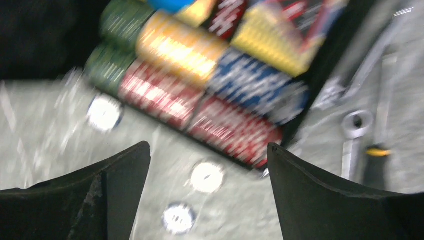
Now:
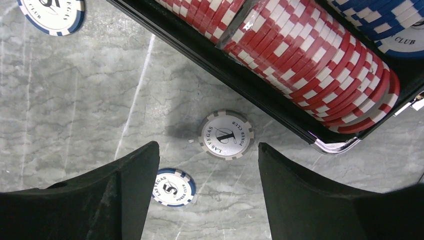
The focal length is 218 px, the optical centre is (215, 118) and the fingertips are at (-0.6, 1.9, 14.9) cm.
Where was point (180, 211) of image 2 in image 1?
[186, 235]
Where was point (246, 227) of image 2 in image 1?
out of view
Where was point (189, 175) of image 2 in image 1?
[189, 206]
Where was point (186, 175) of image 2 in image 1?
[187, 206]
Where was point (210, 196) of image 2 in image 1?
[206, 220]
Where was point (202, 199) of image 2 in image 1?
[201, 224]
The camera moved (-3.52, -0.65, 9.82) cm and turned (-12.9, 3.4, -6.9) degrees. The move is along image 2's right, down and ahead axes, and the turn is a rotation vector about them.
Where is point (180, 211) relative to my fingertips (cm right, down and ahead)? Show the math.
In image 1: (186, 235)
Lens distortion: small
With the camera's turn undone = (186, 235) rotated by (12.9, -3.4, 6.9) degrees = (166, 174)
Shift in y = 174 - 211 = -37 px
Pixels from centre = 174 - 118 = 56 px
Depth = (focal length · move down - pixels from centre · move ahead) / shift = (218 · (-0.65) - 56 · 9.82) / (-37) = (-141.7 - 549.92) / (-37) = -691.62 / (-37) = 18.7 cm
Right of the camera = (x - centre x) · depth / focal length = (180 - 215) · 18.7 / 218 = -3.0 cm
Down from the camera = (y - centre y) · depth / focal length = (211 - 118) · 18.7 / 218 = 8.0 cm
Offset = (right, down, depth) - fingertips = (-3.0, 8.0, 18.7) - (-0.6, 1.9, 14.9) = (-2.4, 6.1, 3.8) cm
If I closed now, would that point be between the fingertips? no
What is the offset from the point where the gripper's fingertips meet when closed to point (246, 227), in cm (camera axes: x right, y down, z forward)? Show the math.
In image 1: out of view, so can't triangulate
Depth by eye ≈ 19.8 cm
Right of the camera = (x - centre x) · depth / focal length = (246 - 215) · 19.8 / 218 = 2.8 cm
Down from the camera = (y - centre y) · depth / focal length = (227 - 118) · 19.8 / 218 = 9.9 cm
Offset = (right, down, depth) - fingertips = (2.8, 9.9, 19.8) - (-0.6, 1.9, 14.9) = (3.4, 8.0, 4.9) cm
If I closed now, would that point be between the fingertips? no
